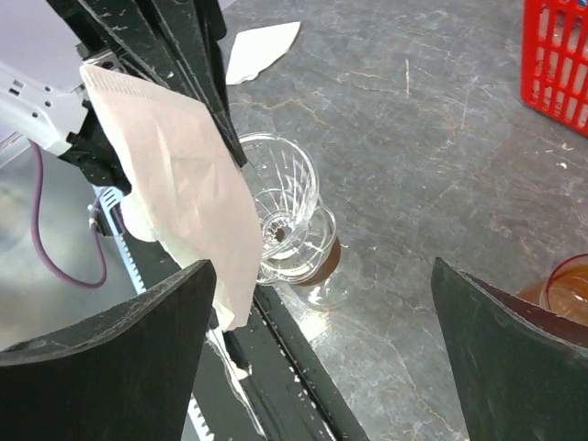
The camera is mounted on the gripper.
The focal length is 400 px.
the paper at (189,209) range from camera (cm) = 15.6
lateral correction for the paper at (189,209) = left
